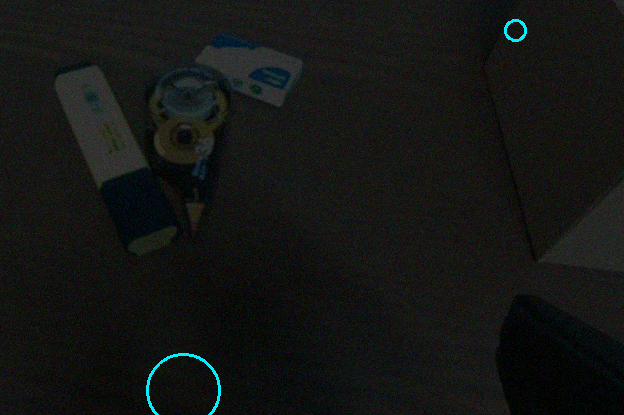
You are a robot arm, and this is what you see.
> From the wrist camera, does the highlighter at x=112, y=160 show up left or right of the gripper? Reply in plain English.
The highlighter at x=112, y=160? left.
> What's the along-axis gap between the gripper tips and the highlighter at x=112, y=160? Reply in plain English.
Around 0.149 meters forward.
